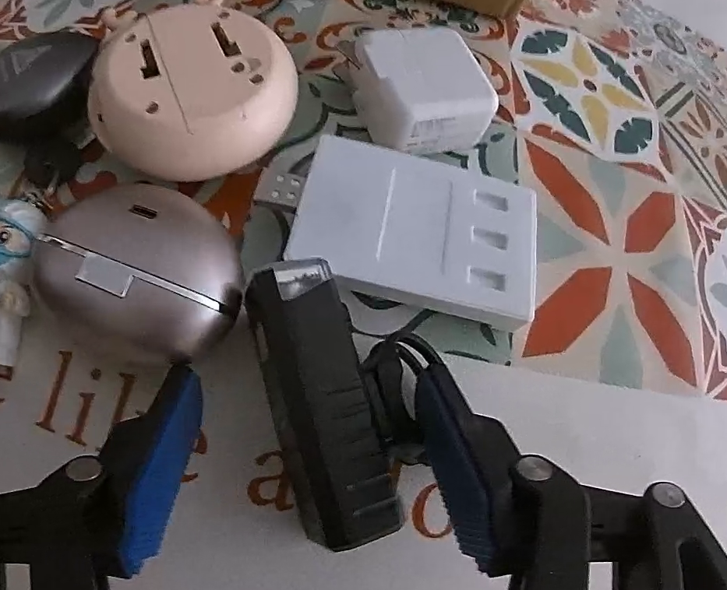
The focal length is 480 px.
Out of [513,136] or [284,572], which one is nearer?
[284,572]

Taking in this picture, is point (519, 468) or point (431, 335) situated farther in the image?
point (431, 335)

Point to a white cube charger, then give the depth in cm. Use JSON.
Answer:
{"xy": [426, 91], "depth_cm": 14.9}

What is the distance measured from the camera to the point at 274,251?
151mm

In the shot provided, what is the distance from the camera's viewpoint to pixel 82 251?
0.11 metres

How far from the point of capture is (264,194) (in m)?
0.15

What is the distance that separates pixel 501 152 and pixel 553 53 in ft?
0.30

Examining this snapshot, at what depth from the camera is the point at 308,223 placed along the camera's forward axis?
137mm

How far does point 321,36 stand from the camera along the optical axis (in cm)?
19.2

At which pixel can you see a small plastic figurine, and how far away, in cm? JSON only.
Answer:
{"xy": [1, 278], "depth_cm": 11.1}

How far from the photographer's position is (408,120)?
14.8 cm

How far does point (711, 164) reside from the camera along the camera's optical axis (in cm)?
21.0

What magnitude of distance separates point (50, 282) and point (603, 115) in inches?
9.41

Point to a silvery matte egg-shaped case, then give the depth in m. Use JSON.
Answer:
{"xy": [136, 278], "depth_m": 0.110}

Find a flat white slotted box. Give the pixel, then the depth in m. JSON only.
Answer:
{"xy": [418, 239], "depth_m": 0.141}

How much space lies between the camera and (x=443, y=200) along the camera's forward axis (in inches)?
5.81

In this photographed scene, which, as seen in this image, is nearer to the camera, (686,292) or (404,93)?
(404,93)

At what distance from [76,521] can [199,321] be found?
0.208ft

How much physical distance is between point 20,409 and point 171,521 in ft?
0.19

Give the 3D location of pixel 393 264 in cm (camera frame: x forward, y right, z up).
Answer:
(13.7, 0.9, 0.9)

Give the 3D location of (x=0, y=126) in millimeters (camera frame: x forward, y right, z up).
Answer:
(130, -131, 60)

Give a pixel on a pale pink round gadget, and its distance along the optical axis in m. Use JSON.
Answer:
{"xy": [191, 96], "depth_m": 0.128}
